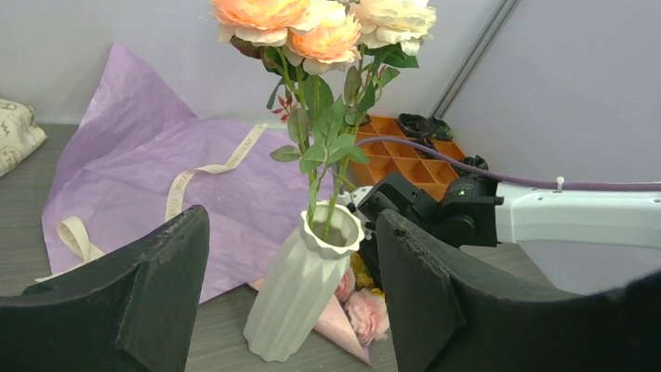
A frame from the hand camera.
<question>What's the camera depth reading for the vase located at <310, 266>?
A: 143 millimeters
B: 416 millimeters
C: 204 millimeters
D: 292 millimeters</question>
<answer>B</answer>
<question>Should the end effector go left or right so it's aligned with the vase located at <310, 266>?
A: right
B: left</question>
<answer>A</answer>
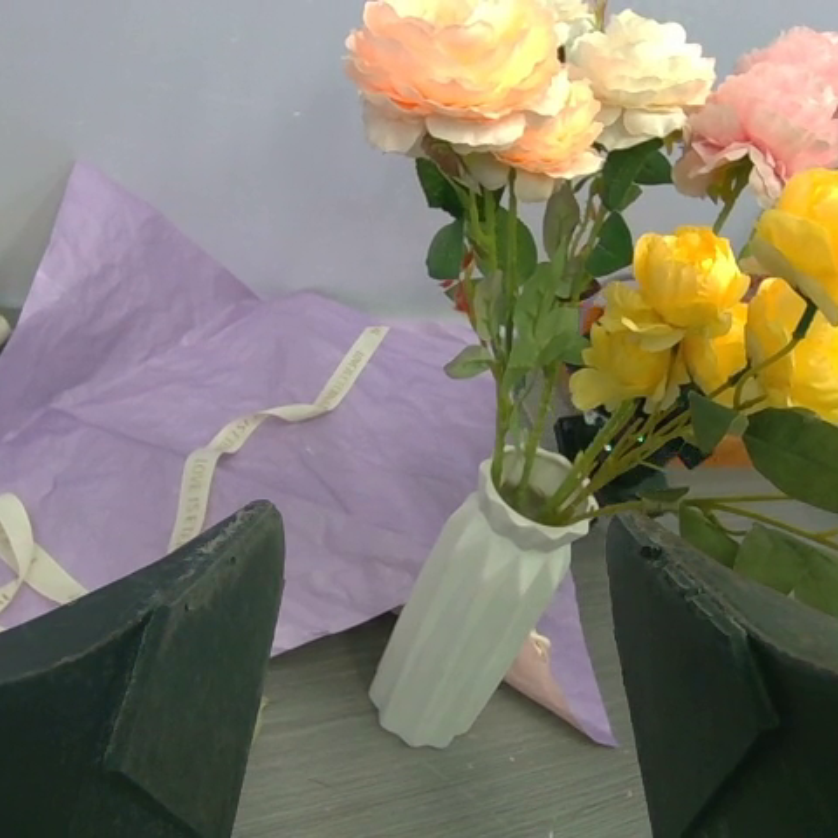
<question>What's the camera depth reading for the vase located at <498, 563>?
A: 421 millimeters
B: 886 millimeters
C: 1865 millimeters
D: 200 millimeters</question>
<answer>A</answer>
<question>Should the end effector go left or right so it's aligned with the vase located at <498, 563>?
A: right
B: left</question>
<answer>A</answer>
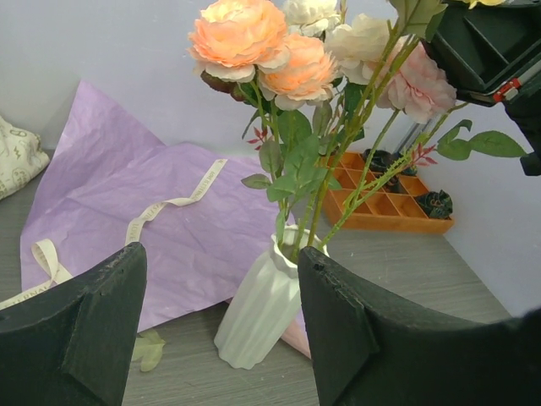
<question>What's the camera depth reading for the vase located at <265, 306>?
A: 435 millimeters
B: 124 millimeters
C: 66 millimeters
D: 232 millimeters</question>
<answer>A</answer>
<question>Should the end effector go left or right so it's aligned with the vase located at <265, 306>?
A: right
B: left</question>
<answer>A</answer>
